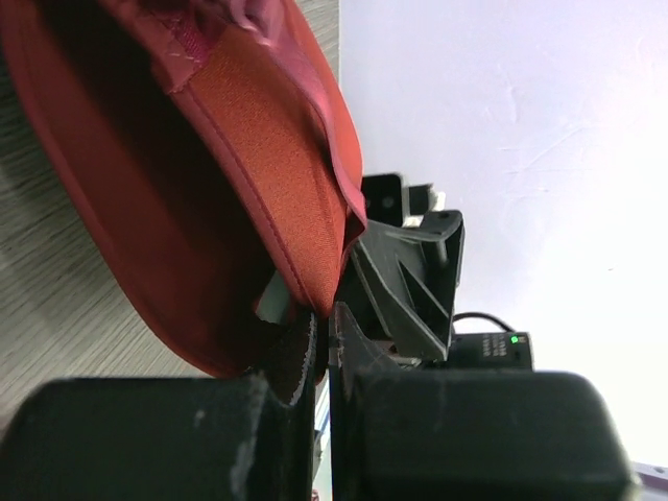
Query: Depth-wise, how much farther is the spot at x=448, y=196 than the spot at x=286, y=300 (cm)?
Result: 34.4 cm
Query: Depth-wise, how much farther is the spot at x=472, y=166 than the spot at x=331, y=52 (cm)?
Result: 14.2 cm
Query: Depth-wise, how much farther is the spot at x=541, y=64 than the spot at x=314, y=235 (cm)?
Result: 26.4 cm
